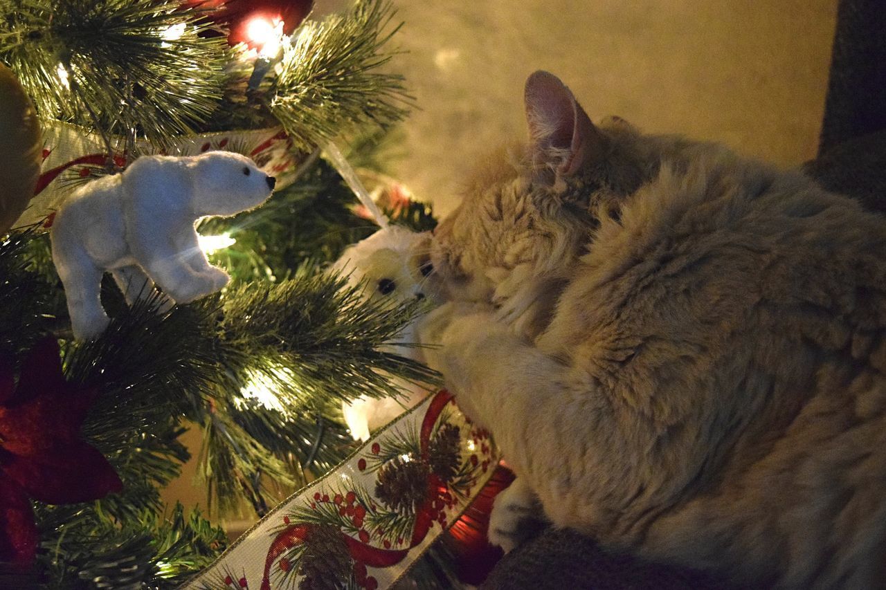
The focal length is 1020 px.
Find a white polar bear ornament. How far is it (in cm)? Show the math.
Pixel: (149, 229)
Endpoints: (62, 283), (253, 164)
Apparent size = sqrt((253 - 62)**2 + (283 - 164)**2) = 225 px
Physical size ~ 11.5 cm
Distance from the camera = focal length * physical size / apparent size = 1020 * 11.5 / 225 = 52.1 cm
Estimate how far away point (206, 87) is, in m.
0.58
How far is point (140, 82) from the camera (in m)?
0.55
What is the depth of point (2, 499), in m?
0.49
